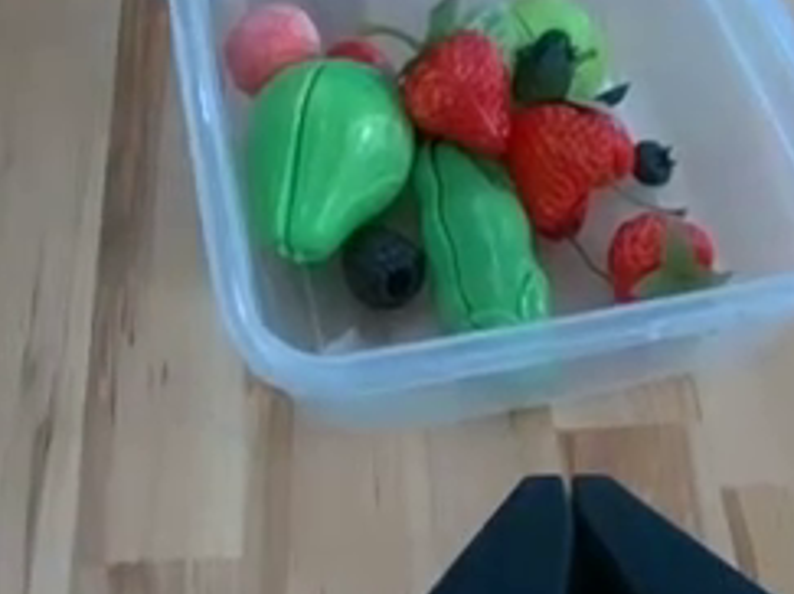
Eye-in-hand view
Query: Horizontal centring check: should the pink peach at (x=272, y=40) move left or right, with the camera held still?
Result: Right
Query: Picture-wise, is the pink peach at (x=272, y=40) up or down from the toy produce at (x=331, y=135)?
Result: Up
Query: Quick check: is the dark berry at (x=380, y=256) less than 0.4 inches wide?
Result: No
Query: Given the location of the dark berry at (x=380, y=256), what camera-frame translation (left/right, up/down, forward/back) would bring the toy produce at (x=331, y=135) to it? Answer in inches.
Result: 0.5 inches to the right, 1.3 inches down and 0.5 inches forward
